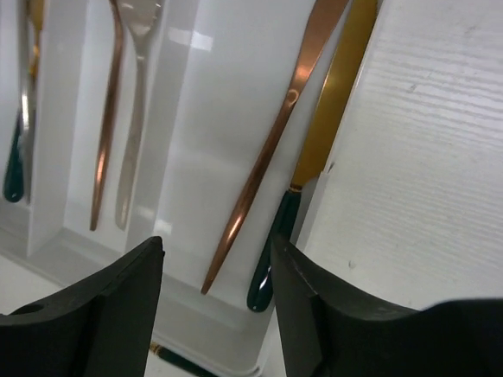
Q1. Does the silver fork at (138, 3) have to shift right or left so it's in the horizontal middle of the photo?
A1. right

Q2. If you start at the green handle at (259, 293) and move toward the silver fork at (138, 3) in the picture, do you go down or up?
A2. up

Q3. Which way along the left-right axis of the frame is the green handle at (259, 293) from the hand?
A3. right

